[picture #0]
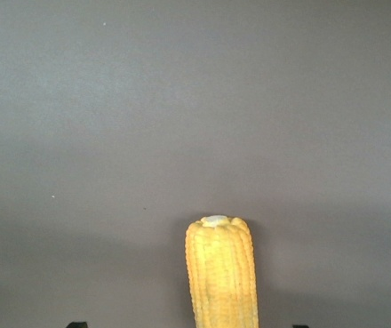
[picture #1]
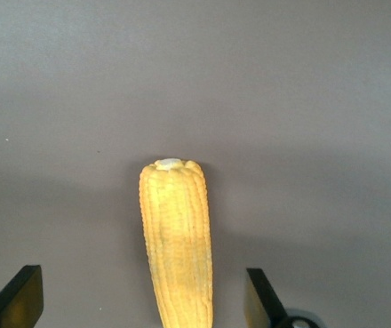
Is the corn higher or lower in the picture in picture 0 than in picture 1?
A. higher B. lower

B.

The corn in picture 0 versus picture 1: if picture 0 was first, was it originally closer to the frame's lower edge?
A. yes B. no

A.

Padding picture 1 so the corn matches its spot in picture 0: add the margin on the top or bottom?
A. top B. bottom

A.

